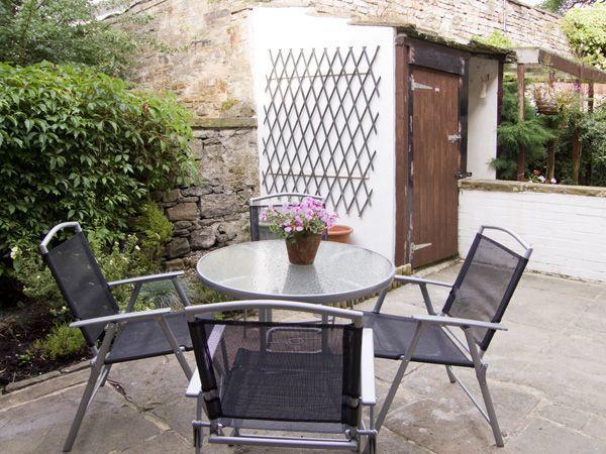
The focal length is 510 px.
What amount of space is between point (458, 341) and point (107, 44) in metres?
6.21

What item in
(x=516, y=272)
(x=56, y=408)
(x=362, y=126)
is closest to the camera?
(x=516, y=272)

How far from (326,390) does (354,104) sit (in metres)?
3.51

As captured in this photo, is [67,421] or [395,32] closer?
[67,421]

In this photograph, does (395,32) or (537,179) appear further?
(537,179)

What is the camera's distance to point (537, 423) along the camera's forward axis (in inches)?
93.6

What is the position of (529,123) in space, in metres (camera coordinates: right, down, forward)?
(2.57, -1.17, 5.82)

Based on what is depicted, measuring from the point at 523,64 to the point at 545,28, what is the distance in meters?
5.49

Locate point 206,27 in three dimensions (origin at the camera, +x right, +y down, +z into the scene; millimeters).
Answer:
(-1190, -2461, 6328)

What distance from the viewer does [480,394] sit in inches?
105

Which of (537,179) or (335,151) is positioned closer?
(335,151)

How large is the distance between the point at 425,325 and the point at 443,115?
3466 millimetres

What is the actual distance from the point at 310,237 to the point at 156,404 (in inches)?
45.0

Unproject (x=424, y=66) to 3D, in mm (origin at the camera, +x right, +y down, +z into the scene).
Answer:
(1106, -1464, 4660)

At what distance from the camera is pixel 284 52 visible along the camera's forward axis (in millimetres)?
5297

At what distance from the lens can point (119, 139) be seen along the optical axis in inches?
156

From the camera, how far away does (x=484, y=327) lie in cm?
204

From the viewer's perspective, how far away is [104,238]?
382 centimetres

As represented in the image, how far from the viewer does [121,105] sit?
384 cm

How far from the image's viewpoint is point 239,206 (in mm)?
5223

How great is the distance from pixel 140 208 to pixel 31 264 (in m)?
1.04

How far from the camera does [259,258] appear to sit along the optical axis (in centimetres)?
266

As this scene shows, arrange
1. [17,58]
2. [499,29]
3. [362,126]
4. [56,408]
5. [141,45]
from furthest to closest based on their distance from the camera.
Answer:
[499,29]
[141,45]
[17,58]
[362,126]
[56,408]
